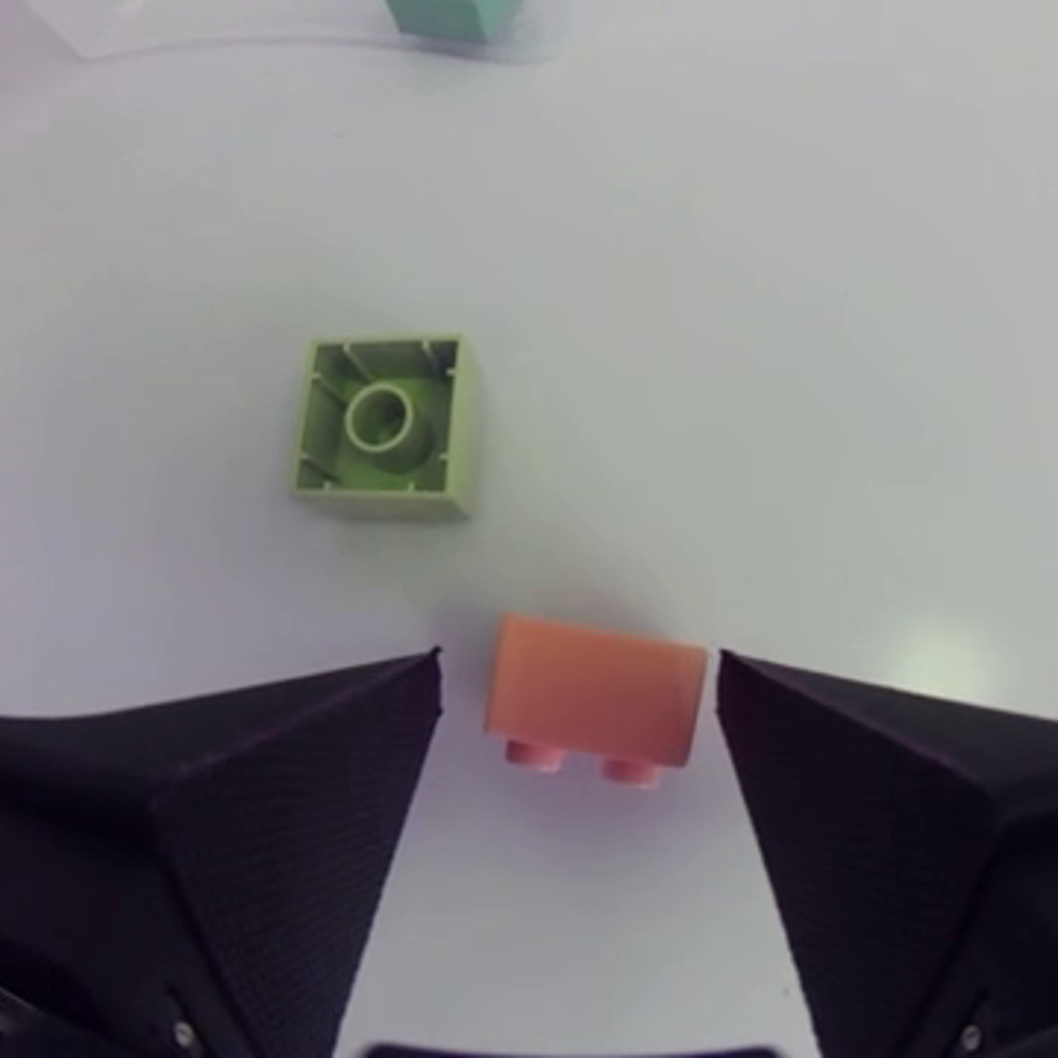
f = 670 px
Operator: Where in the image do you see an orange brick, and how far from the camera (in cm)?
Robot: <598, 700>, 10.4 centimeters
